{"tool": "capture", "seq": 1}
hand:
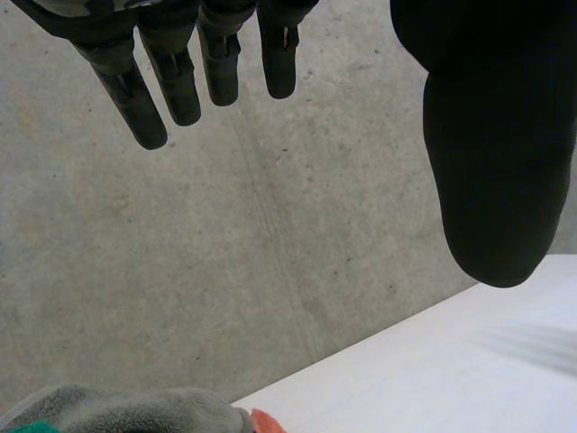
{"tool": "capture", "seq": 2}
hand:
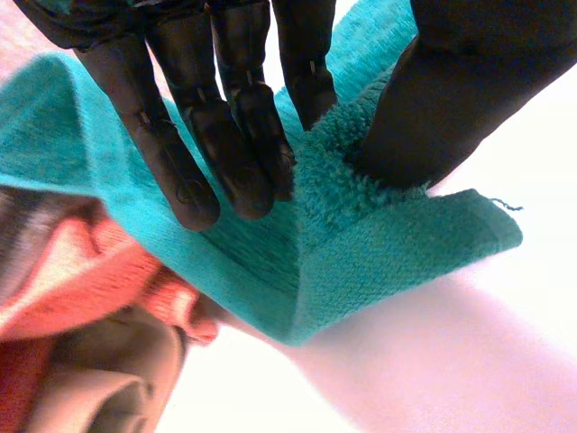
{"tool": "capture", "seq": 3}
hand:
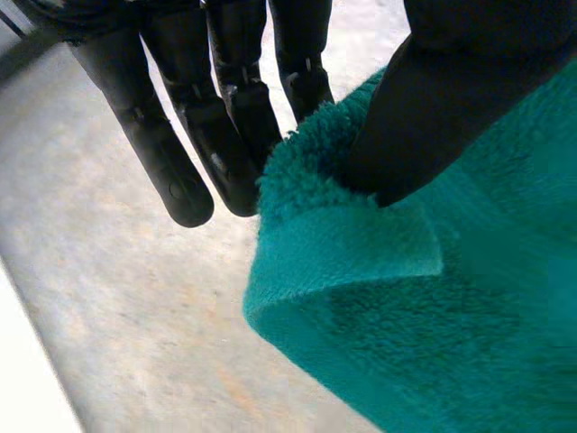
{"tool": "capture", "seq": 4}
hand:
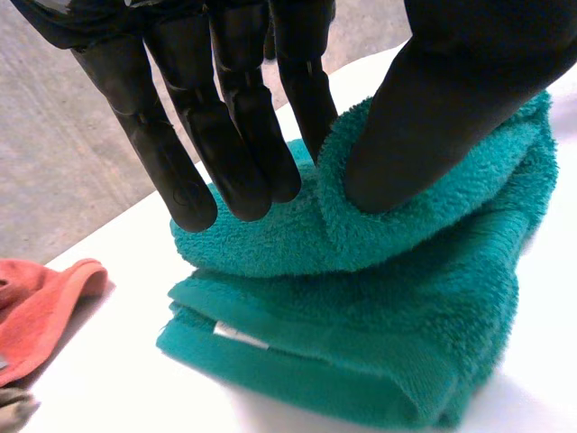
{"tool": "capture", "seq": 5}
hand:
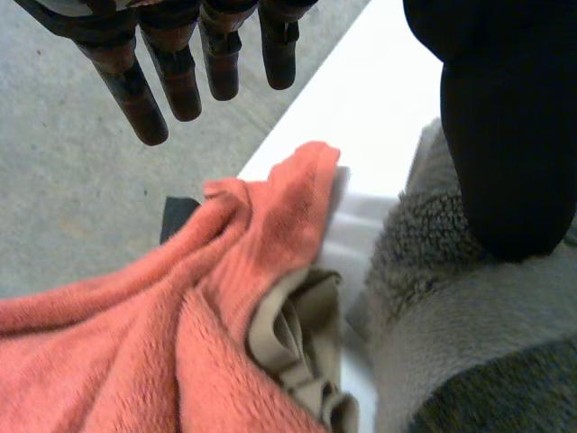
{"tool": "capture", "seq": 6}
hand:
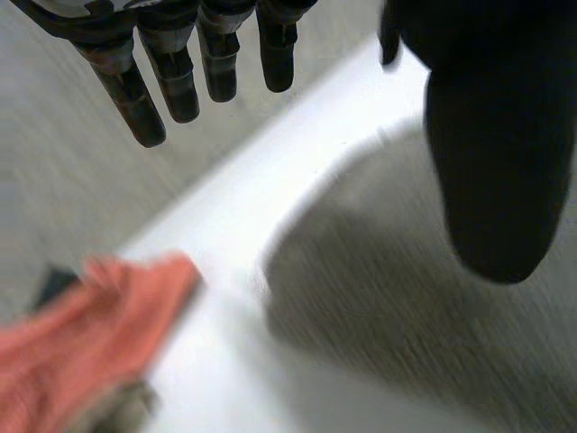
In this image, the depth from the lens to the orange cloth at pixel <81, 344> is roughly 11.8 inches.
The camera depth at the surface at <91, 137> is 22.8 inches.
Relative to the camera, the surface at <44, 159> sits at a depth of 21.6 inches.
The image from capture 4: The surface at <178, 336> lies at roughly 8.8 inches from the camera.
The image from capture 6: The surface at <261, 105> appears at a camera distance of 28.8 inches.
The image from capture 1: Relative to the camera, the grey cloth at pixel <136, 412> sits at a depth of 11.7 inches.
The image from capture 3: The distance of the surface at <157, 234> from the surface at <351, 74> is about 20.7 inches.
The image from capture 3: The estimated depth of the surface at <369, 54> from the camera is 30.3 inches.
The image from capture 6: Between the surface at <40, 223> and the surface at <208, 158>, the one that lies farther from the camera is the surface at <208, 158>.
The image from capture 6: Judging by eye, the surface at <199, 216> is 21.3 inches from the camera.
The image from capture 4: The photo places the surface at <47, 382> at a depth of 10.1 inches.
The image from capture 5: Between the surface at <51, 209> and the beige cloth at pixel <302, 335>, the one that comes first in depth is the beige cloth at pixel <302, 335>.
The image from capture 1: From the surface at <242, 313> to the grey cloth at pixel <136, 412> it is 14.8 inches.
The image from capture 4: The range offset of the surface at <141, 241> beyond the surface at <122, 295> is 4.3 inches.
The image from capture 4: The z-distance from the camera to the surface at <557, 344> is 5.1 inches.
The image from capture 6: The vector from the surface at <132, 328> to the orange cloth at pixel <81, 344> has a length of 1.7 inches.
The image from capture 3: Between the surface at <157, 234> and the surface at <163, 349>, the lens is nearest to the surface at <163, 349>.
